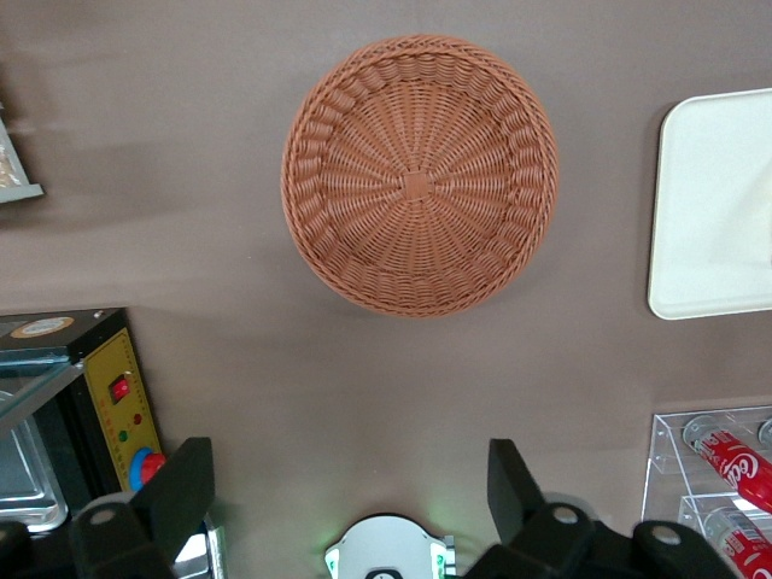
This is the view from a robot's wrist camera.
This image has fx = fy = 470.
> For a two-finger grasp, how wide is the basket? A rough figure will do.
287 mm.
